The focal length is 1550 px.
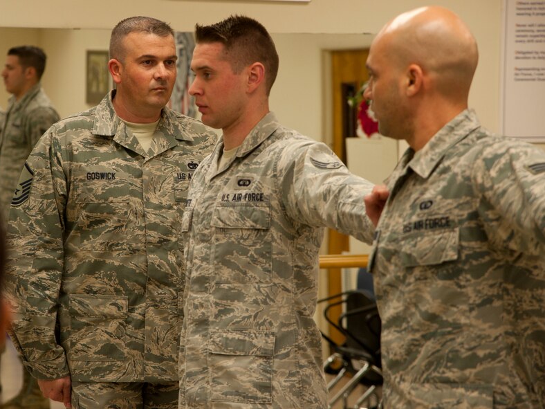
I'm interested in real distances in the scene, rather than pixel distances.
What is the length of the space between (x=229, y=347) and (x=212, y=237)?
1.17 ft

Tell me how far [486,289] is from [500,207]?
225mm

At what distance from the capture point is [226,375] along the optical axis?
447cm

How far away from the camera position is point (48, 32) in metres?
7.55

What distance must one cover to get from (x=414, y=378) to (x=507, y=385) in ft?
0.74

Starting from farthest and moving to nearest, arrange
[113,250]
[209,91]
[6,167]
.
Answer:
[6,167], [113,250], [209,91]

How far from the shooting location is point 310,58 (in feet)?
26.5

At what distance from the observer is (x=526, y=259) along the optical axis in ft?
10.2

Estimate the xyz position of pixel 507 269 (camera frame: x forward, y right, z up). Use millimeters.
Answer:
(3126, 474, -131)

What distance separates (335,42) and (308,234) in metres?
3.56

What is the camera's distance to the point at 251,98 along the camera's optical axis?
4844 millimetres

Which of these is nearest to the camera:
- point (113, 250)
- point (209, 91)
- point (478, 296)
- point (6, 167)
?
point (478, 296)

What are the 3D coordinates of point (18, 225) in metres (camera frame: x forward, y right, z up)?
(5.69, -0.93, -0.08)

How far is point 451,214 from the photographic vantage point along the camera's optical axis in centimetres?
316

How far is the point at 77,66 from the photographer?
7896 millimetres

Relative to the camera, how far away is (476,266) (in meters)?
3.12

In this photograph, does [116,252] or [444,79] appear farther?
[116,252]

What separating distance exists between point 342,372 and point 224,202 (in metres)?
4.52

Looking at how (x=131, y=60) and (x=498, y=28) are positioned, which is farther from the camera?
(x=498, y=28)

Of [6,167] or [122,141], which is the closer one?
[122,141]

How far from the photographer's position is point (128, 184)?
5.74m

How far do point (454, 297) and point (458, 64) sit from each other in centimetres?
50

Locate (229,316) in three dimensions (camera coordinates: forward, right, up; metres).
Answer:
(4.49, -0.13, -0.32)
